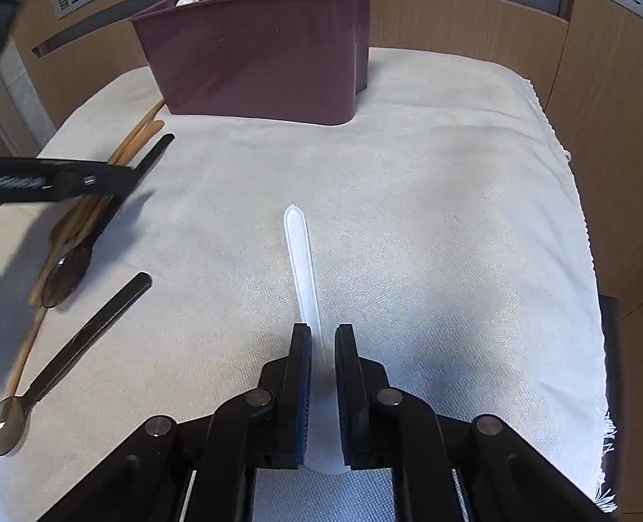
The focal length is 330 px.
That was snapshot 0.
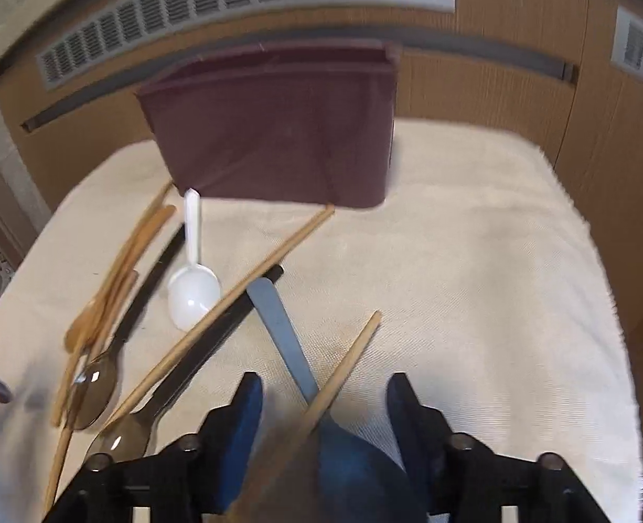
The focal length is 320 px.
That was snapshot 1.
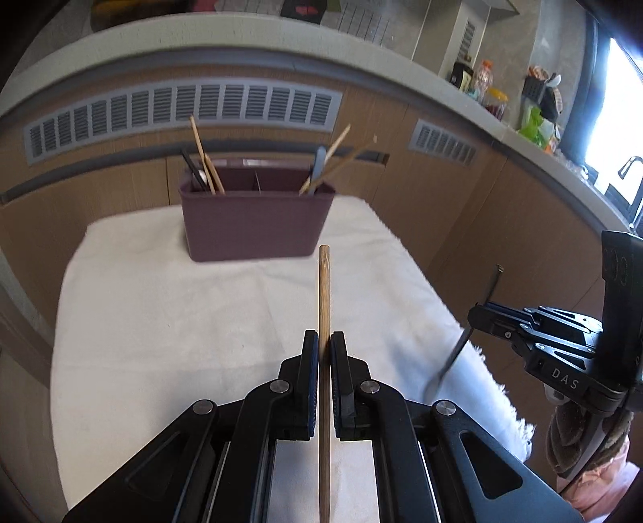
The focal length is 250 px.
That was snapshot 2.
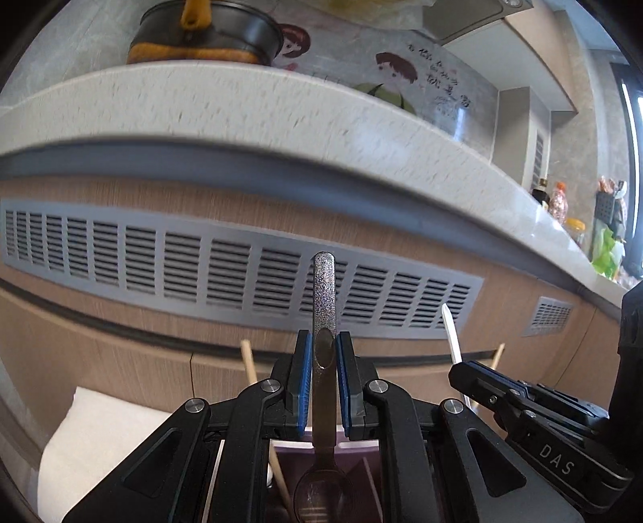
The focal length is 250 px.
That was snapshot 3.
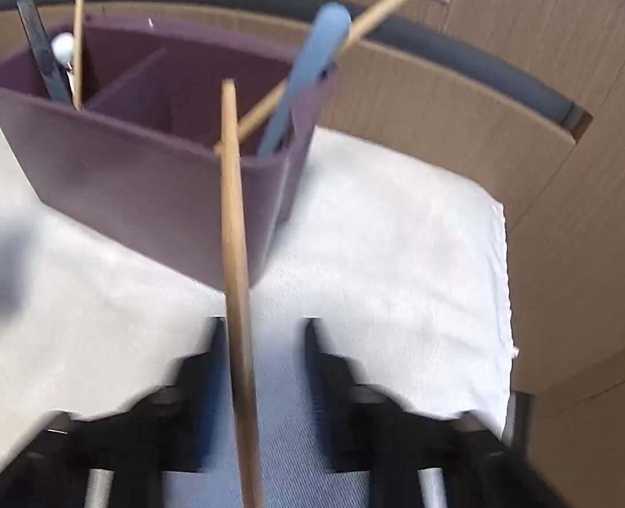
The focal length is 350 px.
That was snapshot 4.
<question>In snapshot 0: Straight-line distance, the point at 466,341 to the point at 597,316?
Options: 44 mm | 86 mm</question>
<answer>86 mm</answer>
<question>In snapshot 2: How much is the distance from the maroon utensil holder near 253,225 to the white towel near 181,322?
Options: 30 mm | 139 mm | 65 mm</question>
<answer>139 mm</answer>
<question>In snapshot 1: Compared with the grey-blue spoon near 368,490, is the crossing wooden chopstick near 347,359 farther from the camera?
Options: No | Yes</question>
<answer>Yes</answer>
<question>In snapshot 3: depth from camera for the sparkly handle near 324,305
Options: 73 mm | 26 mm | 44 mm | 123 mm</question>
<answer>123 mm</answer>
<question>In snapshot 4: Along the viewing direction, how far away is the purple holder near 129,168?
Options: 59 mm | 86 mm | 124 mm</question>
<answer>124 mm</answer>
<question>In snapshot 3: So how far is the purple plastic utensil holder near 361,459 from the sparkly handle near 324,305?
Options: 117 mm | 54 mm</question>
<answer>117 mm</answer>
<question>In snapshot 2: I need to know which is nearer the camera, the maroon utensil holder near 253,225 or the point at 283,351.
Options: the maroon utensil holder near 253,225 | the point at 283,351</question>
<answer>the point at 283,351</answer>
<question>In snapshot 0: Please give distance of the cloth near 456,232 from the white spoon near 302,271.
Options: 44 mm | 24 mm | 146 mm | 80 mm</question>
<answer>80 mm</answer>
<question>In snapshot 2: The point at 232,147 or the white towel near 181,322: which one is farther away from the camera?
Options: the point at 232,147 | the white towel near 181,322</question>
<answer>the point at 232,147</answer>
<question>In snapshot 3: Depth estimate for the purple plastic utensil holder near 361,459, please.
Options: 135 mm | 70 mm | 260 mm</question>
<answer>135 mm</answer>
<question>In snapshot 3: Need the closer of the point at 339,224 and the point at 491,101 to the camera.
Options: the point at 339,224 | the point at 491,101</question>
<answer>the point at 339,224</answer>
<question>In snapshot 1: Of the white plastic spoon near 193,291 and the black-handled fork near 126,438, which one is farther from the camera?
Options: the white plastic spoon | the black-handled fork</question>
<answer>the white plastic spoon</answer>
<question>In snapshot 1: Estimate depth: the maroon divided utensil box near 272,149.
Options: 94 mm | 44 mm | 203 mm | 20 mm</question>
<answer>203 mm</answer>
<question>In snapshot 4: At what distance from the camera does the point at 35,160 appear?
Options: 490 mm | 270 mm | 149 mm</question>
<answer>149 mm</answer>
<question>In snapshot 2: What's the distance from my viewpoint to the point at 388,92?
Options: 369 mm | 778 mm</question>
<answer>369 mm</answer>
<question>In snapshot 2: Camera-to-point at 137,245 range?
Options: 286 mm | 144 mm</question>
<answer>286 mm</answer>
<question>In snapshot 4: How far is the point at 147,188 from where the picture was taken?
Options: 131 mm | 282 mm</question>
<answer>131 mm</answer>
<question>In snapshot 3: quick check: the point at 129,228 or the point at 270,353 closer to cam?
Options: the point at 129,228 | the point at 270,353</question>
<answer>the point at 129,228</answer>
